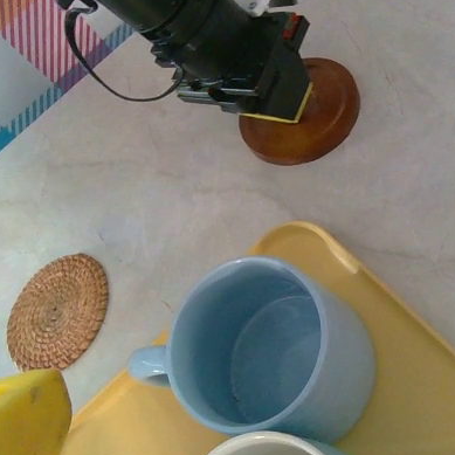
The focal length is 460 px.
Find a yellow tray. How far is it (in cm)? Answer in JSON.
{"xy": [445, 405], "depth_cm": 26.1}
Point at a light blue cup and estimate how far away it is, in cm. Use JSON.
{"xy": [269, 352], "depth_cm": 31.0}
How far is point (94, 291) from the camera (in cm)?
39.3
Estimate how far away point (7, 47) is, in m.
0.551
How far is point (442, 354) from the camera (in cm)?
27.2
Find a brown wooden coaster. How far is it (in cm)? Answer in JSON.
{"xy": [322, 118], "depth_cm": 37.0}
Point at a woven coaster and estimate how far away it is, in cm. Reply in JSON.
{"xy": [56, 311], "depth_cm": 39.9}
